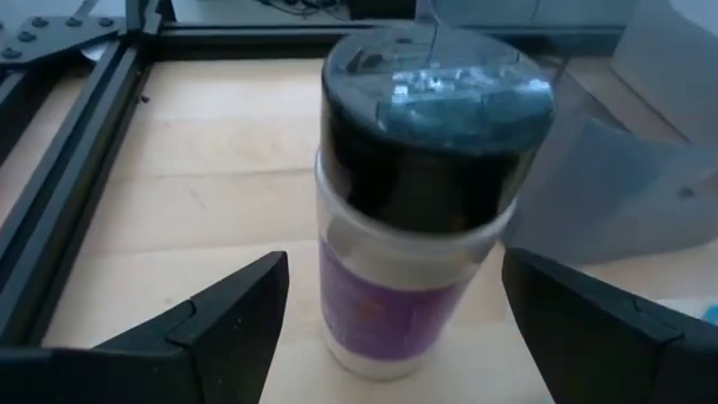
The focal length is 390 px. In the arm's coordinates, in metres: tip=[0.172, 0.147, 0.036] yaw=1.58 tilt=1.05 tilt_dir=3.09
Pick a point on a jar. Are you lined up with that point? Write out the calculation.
Jar: at (420, 203)
Where the gripper would land, going straight down: (368, 331)
Error right in the image ≈ -0.003 m
Error up in the image ≈ -0.011 m, ignoring height (the point only appears above the landing spot because of the viewpoint)
Image right, in the arm's axes = (cos(yaw), sin(yaw)) = (cos(1.58), sin(1.58)) = (-0.009, 1.000)
Image up, in the arm's axes = (-sin(yaw), cos(yaw)) = (-1.000, -0.009)
Move = error right * image right + error up * image up = -0.003 * (-0.009, 1.000) + (-0.011) * (-1.000, -0.009) = (0.011, -0.003) m
Target = tip + move = (0.172, 0.147) + (0.011, -0.003) = (0.183, 0.144) m
Length of the move = sqrt(0.011^2 + (-0.003)^2) = 0.011 m
Lined up (within 0.02 m)? 0.011 < 0.02, so yes
